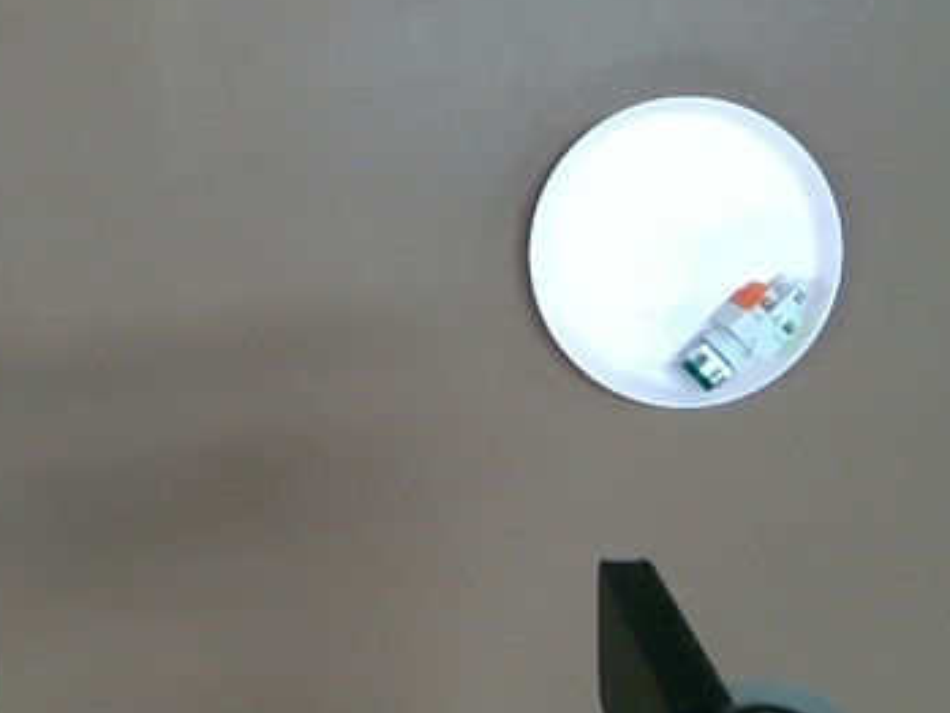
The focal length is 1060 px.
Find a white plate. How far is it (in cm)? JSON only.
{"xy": [687, 197], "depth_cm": 63.3}
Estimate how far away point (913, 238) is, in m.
0.635
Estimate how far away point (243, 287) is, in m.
0.646
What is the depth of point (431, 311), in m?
0.644
